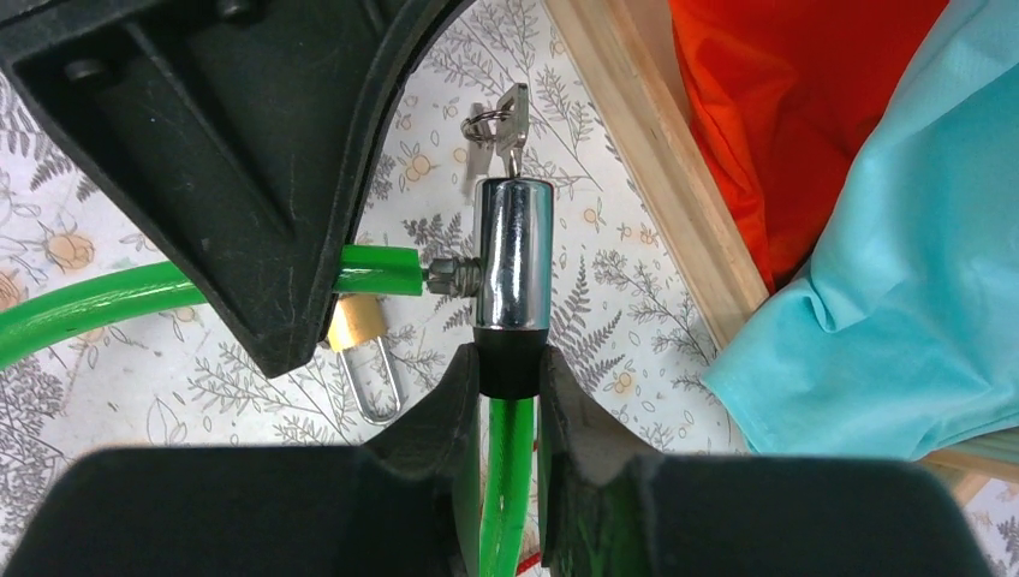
The longest side of the cylinder @ (514, 198) is approximately 3.9 cm.
Measured from the camera, the farther of the cloth @ (868, 367) and the cylinder @ (514, 198) is the cloth.
In reality, the cylinder @ (514, 198) is 1.9 cm wide.
Going straight from the small brass padlock @ (358, 327) to the cylinder @ (514, 198) covers 16.6 cm.
